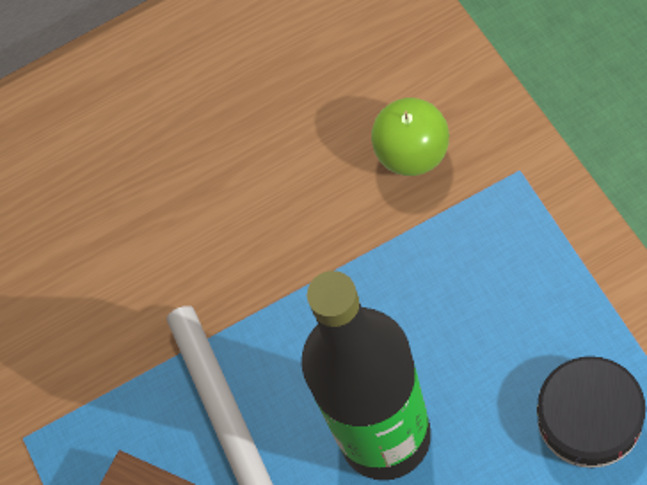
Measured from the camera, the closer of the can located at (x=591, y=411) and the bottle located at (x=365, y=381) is the bottle.
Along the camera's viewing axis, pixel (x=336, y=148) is 116.6 centimeters out.
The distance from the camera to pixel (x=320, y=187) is 115.2 centimeters.
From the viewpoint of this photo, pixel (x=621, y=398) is 98.9 centimeters away.
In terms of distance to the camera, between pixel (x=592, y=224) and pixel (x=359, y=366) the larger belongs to pixel (x=592, y=224).
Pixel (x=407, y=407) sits 90.5 centimeters from the camera.
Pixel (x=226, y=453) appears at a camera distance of 103.6 centimeters.
